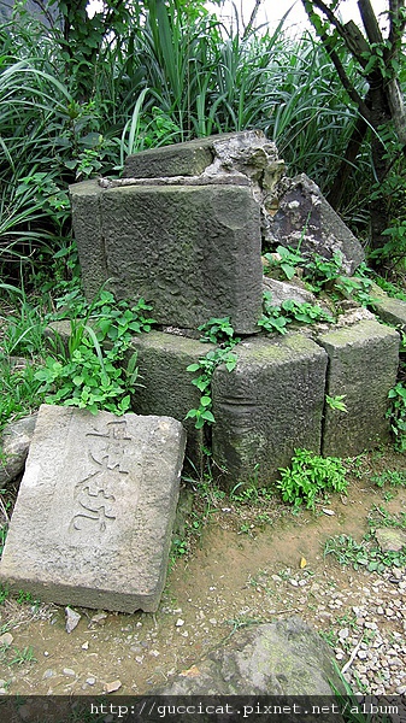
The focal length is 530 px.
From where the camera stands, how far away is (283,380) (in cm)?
202

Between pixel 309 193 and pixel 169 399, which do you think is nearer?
pixel 169 399

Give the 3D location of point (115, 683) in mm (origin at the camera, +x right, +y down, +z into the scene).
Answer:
(-242, 888, 1464)

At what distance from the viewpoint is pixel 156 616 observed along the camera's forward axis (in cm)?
167

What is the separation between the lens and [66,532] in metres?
1.75

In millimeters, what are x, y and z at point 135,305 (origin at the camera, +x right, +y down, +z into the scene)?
(-295, -245, 2322)

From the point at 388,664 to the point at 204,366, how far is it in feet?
3.65

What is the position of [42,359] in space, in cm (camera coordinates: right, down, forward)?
(-71, -1, 235)

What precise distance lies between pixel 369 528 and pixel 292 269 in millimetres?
1114

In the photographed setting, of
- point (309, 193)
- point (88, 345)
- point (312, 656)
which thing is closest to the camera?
point (312, 656)

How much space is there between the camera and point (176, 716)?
1.28 meters

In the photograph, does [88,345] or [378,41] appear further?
[378,41]

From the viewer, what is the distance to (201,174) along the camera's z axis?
7.67 feet

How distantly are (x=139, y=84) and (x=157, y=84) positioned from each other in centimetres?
11

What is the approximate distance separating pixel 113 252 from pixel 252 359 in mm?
794

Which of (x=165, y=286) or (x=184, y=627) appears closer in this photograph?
(x=184, y=627)

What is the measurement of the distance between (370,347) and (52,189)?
182 cm

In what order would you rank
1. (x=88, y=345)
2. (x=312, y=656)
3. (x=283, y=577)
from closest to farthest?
(x=312, y=656)
(x=283, y=577)
(x=88, y=345)

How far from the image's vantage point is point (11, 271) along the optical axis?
306 centimetres

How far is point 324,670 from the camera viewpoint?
1405 millimetres

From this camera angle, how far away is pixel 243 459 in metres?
2.05

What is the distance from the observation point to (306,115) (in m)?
3.19

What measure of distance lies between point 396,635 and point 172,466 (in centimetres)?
87
